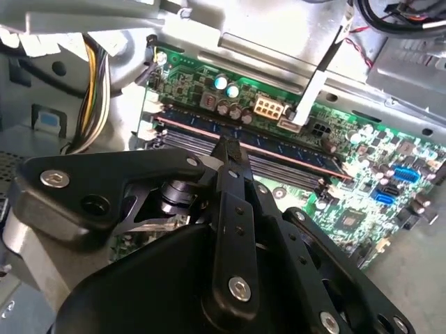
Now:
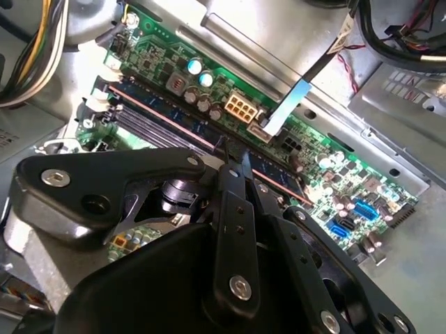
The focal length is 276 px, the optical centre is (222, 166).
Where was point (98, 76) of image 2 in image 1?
[143, 111]
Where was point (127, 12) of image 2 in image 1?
[156, 52]
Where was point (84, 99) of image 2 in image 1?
[133, 132]
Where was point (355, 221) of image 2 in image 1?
[399, 186]
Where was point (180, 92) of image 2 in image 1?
[213, 108]
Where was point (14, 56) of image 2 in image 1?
[74, 112]
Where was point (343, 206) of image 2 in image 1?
[382, 174]
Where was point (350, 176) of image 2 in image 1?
[383, 145]
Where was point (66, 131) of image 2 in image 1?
hidden
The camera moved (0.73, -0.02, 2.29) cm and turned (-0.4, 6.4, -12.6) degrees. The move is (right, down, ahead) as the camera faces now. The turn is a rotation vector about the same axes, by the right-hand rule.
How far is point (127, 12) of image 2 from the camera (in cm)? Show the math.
Match in image 1: (156, 52)
Lens distortion: small
With the camera's turn undone = (156, 52) rotated by (0.4, -6.4, 12.6) degrees = (150, 31)
Shift in x = 150 - 127 = 23 px
Pixels from centre = 150 - 222 = -72 px
Depth = (focal length * move right - pixels from centre * move ahead) / shift = (276 * 0.73 - (-72) * 2.29) / 23 = (201.48 - (-164.88)) / 23 = 366.36 / 23 = 15.9 cm
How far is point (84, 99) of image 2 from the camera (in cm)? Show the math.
Match in image 1: (133, 132)
Lens distortion: small
With the camera's turn undone = (133, 132) rotated by (0.4, -6.4, 12.6) degrees = (108, 106)
Shift in x = 108 - 84 = 24 px
Pixels from centre = 108 - 222 = -114 px
Depth = (focal length * move right - pixels from centre * move ahead) / shift = (276 * 0.73 - (-114) * 2.29) / 24 = (201.48 - (-261.06)) / 24 = 462.54 / 24 = 19.3 cm
